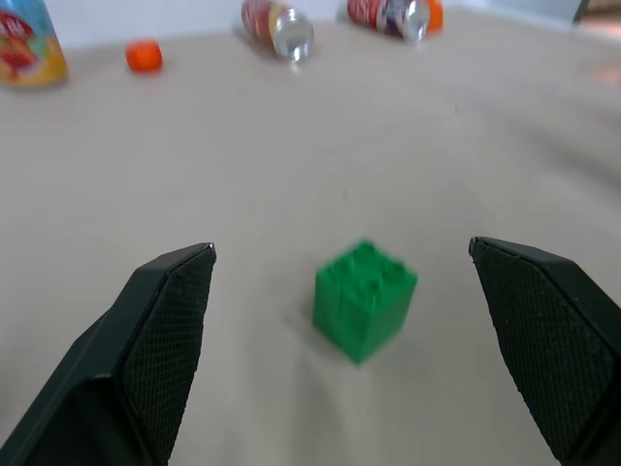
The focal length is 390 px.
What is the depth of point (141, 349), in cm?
6.1
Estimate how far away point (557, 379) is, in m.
0.07
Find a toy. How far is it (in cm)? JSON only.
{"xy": [365, 288], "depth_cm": 15.1}
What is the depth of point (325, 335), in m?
0.18
